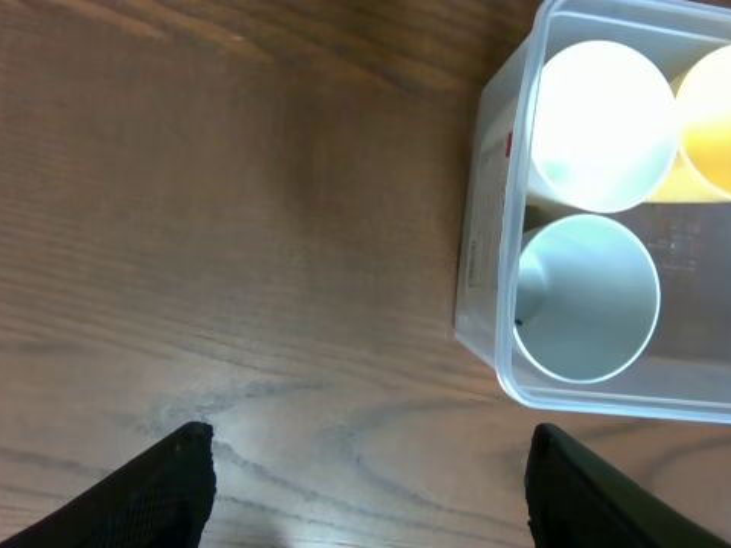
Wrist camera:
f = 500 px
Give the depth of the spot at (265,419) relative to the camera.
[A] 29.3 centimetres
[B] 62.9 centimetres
A
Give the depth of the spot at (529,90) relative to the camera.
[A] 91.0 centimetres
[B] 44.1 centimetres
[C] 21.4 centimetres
C
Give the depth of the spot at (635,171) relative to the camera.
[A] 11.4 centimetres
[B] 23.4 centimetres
B
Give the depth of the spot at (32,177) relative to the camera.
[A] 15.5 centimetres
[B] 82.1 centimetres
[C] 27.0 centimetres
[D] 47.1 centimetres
C
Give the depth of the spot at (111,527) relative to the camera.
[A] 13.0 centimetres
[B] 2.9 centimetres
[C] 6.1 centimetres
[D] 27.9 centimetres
C
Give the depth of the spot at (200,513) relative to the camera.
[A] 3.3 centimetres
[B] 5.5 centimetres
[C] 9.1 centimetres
C
